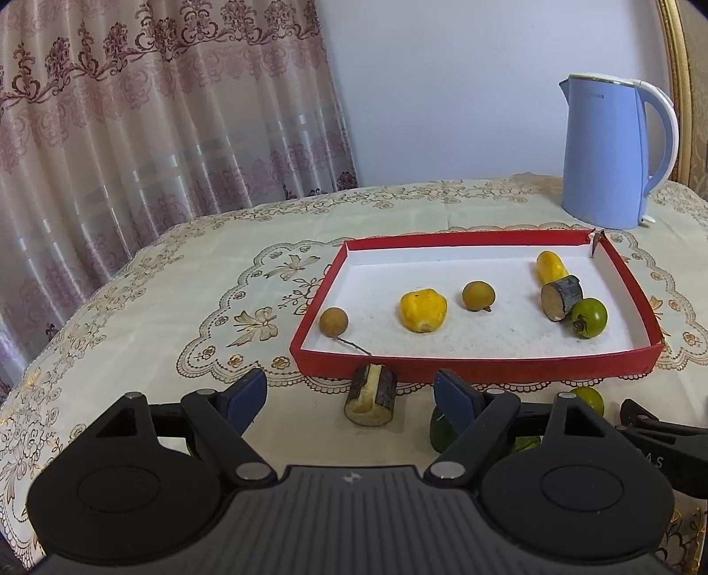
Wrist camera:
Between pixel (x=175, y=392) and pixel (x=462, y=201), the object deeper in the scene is pixel (x=462, y=201).
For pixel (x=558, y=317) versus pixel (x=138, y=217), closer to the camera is pixel (x=558, y=317).
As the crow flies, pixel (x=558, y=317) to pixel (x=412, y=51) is 1149 millimetres.
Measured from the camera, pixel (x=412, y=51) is 961 millimetres away.
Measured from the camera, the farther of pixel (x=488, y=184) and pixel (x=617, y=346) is pixel (x=488, y=184).
